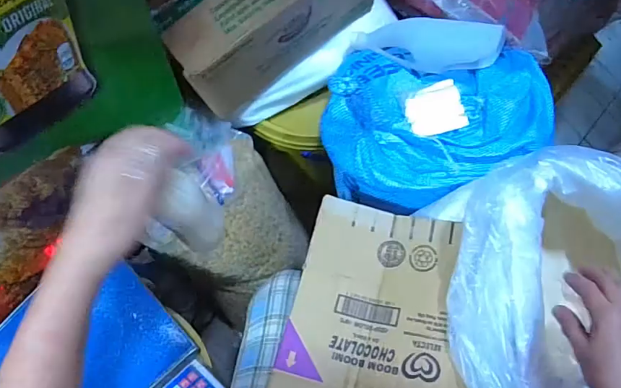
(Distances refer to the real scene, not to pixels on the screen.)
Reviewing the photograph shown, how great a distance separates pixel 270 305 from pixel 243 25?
0.35 metres

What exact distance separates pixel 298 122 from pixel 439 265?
0.37 meters

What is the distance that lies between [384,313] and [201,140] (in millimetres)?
357

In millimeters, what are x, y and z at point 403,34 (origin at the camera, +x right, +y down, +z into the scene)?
(143, -243, 635)

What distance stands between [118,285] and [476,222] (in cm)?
44.7

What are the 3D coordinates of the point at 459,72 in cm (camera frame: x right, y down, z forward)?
(22.0, -18.4, 61.5)

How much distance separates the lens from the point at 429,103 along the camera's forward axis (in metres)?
0.59

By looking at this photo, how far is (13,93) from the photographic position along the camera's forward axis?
0.36 metres

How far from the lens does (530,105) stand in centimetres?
60.4

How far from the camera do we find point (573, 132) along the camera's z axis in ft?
3.84

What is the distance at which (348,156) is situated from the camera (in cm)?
58.1

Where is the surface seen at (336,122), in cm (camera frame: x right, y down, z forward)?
(3.5, -9.4, 57.9)

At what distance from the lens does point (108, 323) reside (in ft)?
1.68

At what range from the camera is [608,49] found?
139.7cm

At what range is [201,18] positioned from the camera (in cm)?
48.9

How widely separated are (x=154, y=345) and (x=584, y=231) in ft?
1.92

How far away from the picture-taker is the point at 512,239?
0.43m
